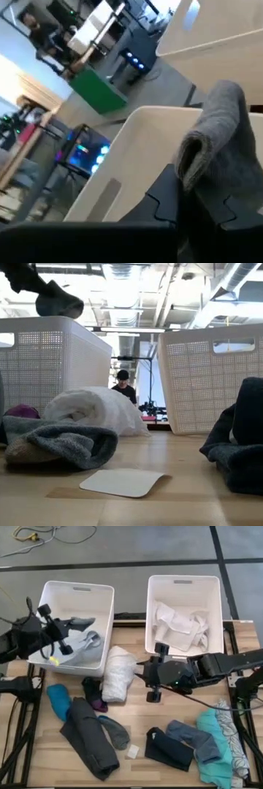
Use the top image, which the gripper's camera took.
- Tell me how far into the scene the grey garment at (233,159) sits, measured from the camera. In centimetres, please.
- 10.2 centimetres
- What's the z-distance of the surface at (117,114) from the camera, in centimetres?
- 345.1 centimetres
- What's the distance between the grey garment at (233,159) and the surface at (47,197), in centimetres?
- 292.6 centimetres
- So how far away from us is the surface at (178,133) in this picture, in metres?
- 0.347 metres
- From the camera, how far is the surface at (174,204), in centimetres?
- 6.7 centimetres
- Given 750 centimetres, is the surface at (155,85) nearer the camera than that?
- yep
